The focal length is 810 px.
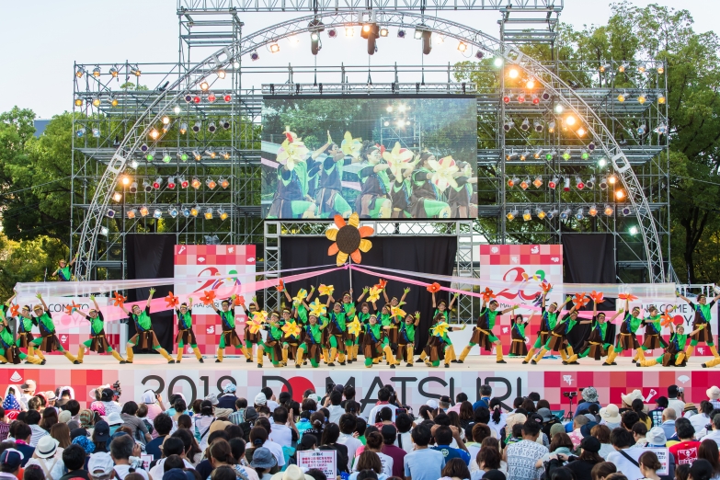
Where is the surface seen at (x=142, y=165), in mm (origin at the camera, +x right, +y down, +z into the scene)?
(-6224, -2149, 23109)

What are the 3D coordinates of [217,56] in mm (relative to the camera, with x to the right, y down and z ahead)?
(-3457, -4450, 19547)

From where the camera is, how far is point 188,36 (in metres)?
21.8

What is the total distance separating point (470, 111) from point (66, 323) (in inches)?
424

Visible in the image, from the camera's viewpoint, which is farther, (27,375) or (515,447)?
(27,375)

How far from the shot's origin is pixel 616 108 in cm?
2220

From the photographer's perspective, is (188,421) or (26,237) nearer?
(188,421)

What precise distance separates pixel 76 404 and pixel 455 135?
13.7 metres

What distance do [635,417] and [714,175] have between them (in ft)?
71.9

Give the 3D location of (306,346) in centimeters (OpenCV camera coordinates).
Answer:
(-102, 204, 1547)

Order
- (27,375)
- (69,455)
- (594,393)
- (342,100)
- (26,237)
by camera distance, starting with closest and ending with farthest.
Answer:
(69,455) → (594,393) → (27,375) → (342,100) → (26,237)

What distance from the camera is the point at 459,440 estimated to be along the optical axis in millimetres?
6836

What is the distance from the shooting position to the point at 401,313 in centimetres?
1527

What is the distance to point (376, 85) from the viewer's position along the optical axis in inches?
851

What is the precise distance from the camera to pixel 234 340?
53.0ft

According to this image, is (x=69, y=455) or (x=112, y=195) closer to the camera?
(x=69, y=455)

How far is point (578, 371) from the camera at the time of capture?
13836 millimetres

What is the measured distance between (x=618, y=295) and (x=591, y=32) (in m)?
13.5

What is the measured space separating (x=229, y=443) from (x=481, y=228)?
898 inches

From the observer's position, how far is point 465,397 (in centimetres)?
900

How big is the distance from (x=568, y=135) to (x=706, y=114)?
475 cm

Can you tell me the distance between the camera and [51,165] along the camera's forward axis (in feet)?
90.0

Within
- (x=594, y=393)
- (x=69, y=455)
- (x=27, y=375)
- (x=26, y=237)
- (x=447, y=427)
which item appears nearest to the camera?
(x=69, y=455)
